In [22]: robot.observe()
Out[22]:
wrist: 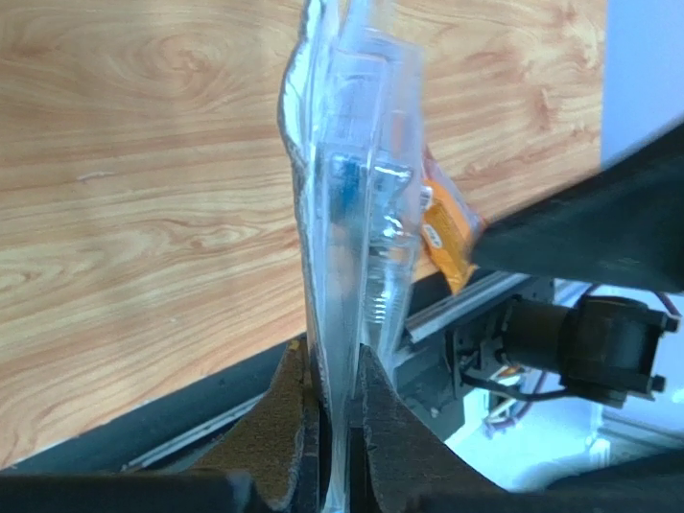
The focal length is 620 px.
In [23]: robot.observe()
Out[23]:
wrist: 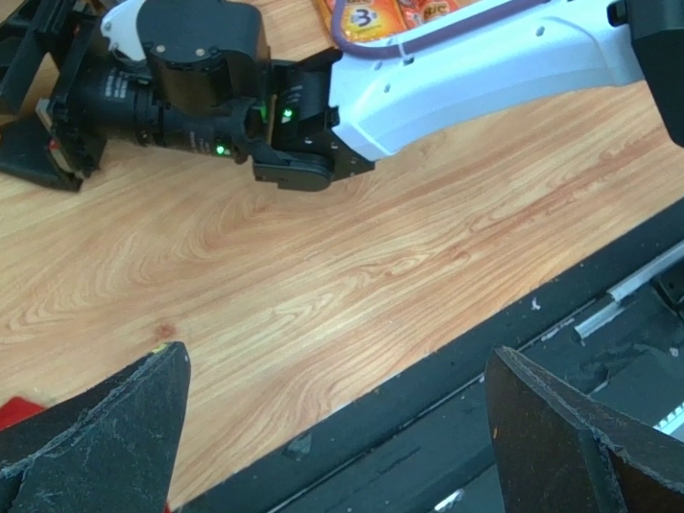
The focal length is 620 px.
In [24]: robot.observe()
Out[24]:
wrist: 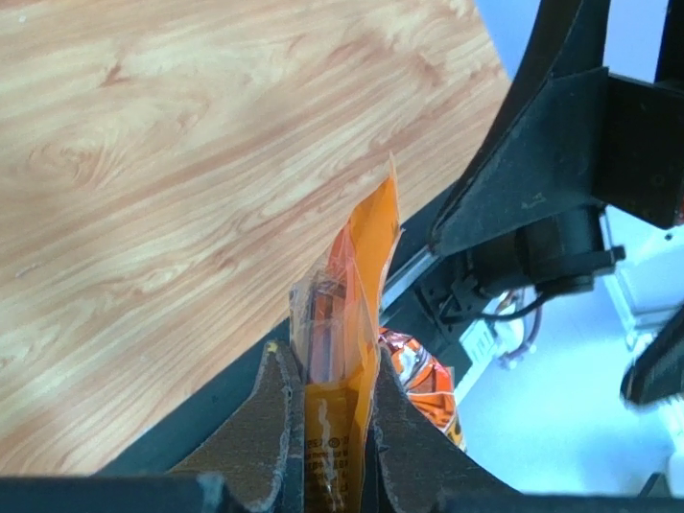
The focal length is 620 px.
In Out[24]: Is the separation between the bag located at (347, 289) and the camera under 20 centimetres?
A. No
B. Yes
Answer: B.
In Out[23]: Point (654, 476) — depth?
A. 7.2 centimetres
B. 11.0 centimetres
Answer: A.
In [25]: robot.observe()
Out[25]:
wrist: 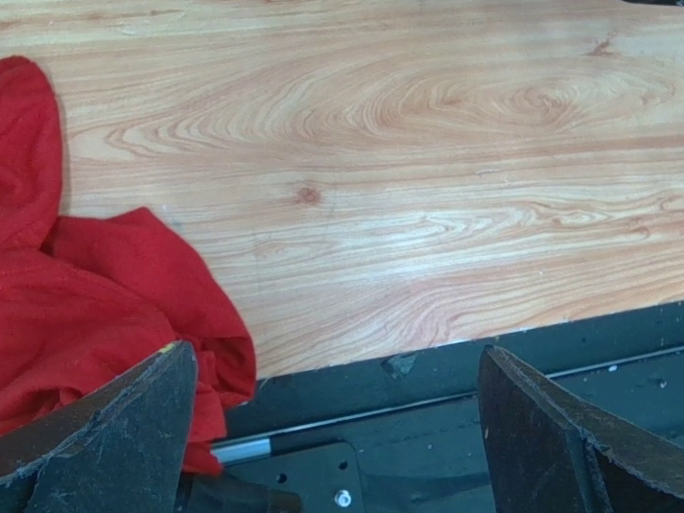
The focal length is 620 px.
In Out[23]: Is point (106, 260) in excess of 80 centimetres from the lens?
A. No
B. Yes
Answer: A.
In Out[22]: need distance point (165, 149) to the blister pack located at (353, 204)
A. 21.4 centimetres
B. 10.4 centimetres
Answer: A.
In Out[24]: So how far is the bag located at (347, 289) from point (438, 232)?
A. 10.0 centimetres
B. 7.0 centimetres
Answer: A.
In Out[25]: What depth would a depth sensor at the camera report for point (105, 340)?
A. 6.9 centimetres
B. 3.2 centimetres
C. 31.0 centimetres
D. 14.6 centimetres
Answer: C.
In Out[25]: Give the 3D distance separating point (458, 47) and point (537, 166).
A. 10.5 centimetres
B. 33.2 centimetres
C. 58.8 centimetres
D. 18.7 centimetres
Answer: A.
